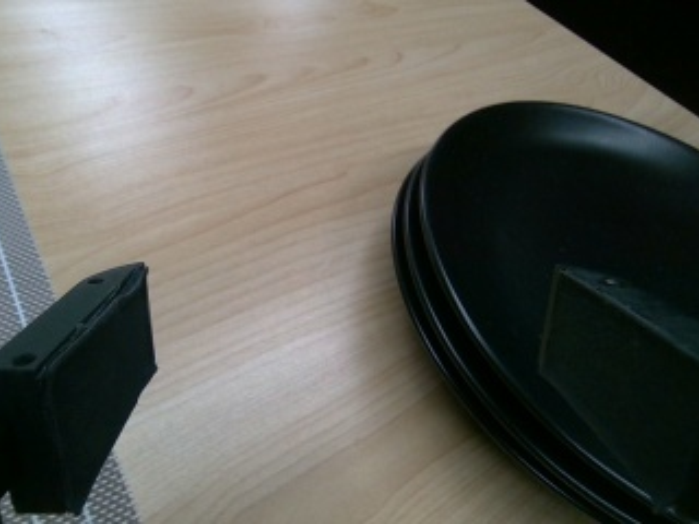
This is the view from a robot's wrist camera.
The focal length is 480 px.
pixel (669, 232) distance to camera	0.26 m.
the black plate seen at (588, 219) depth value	0.26 m.
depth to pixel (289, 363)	0.18 m.
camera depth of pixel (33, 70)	0.24 m.
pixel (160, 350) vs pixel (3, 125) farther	Pixel (3, 125).
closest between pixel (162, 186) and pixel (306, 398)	Pixel (306, 398).
